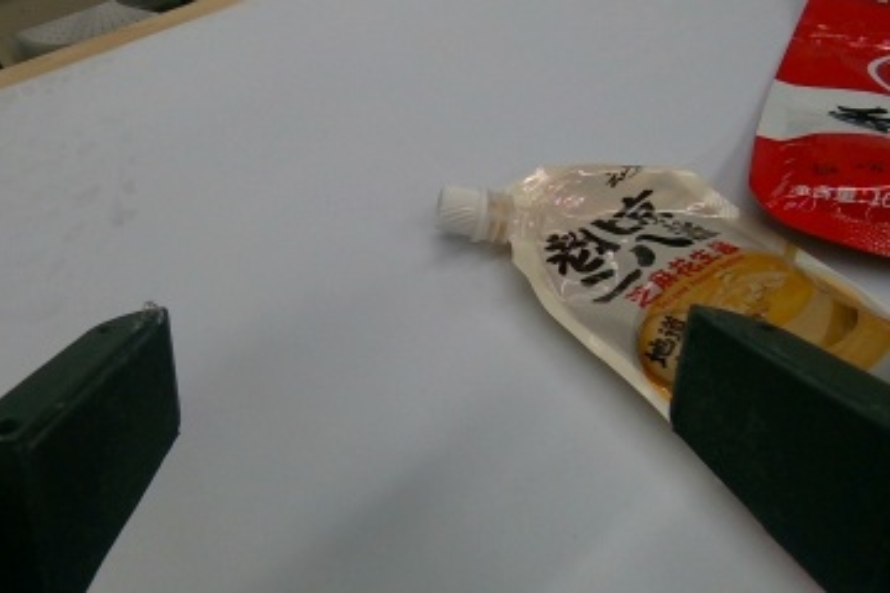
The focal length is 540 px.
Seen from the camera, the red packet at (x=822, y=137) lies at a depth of 21cm.
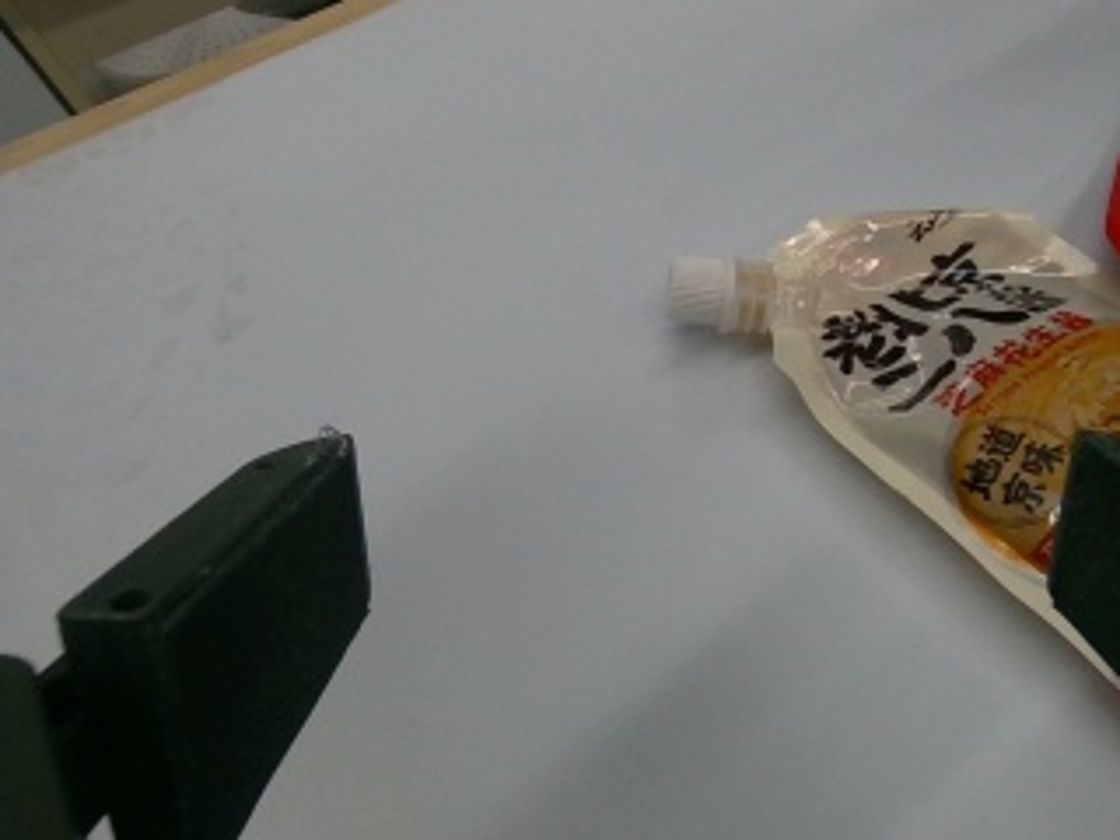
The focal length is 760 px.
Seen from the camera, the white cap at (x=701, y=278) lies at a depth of 20cm.
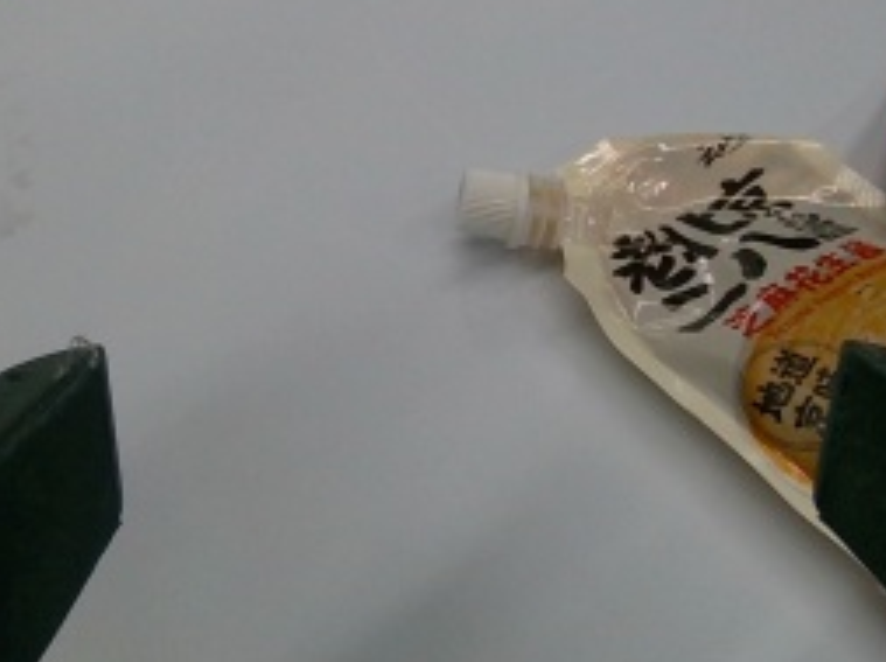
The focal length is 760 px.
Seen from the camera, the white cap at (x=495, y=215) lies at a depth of 20cm.
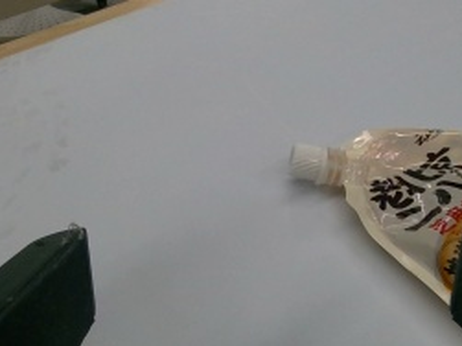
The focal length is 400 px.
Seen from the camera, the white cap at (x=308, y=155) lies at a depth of 20cm.
